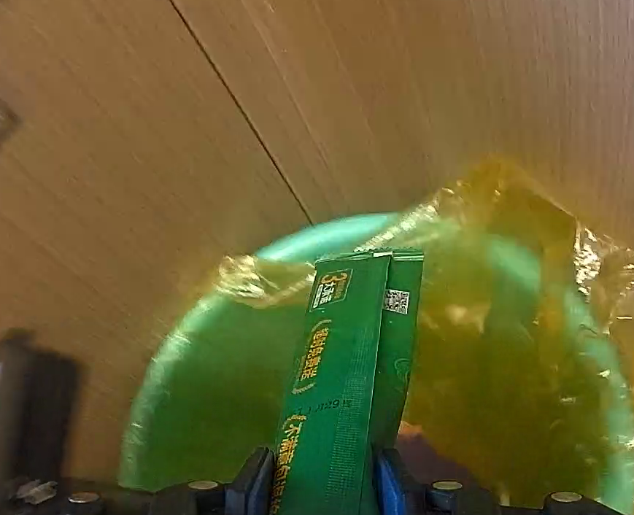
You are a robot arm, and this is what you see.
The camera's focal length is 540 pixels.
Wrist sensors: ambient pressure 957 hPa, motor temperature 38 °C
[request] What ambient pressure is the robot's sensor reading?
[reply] 957 hPa
[request] Can you estimate how far point x=288, y=481 is from the spot located at x=536, y=57? Report lengths in inches. Round it. Leave out the unit.
[reply] 7
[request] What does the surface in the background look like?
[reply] It is a light brown wood-grain surface with a thin dark seam.
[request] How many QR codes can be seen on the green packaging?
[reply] One QR code can be seen.
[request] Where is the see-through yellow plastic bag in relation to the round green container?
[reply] The yellow bag is in the green container, with its edges over the rim.
